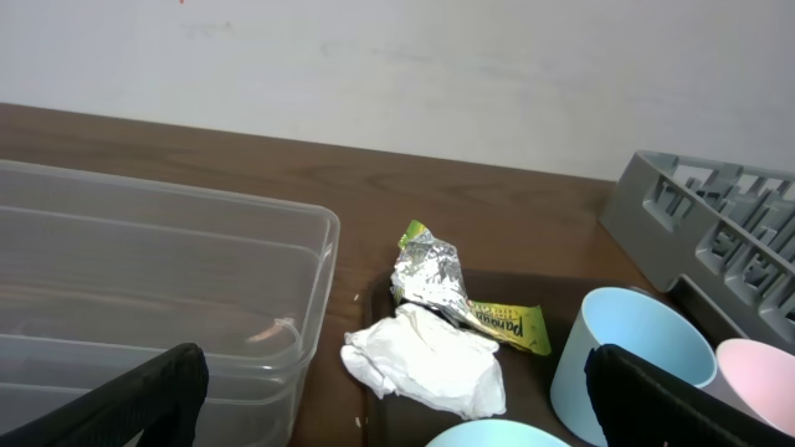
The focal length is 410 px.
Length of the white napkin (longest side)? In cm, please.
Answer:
11.4 centimeters
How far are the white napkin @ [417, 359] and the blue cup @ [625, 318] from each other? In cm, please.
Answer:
14.4 centimeters
